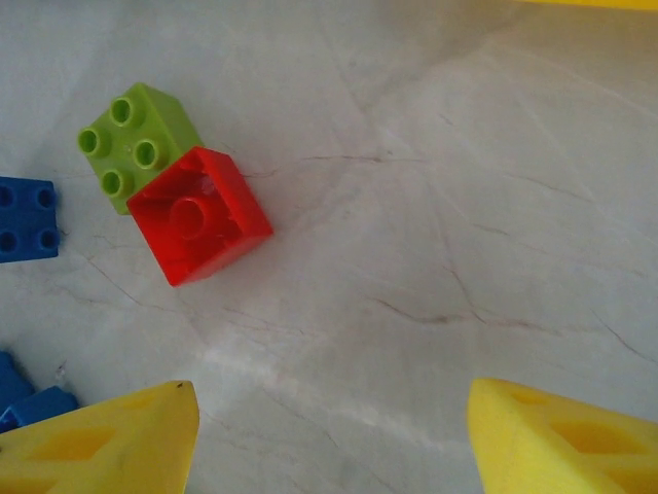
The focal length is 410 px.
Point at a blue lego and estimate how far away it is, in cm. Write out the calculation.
Position in the image: (28, 226)
Edges: (29, 179), (29, 259)
Size in the image = 259 − 179 = 80 px
Physical size ≈ 3.1 cm
Depth = focal length × physical size ÷ size in the image = 410 × 3.1 ÷ 80 = 15.9 cm
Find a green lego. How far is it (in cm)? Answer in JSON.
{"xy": [145, 131], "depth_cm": 12.7}
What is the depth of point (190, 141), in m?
0.135
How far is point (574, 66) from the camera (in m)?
0.110
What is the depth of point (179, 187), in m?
0.128
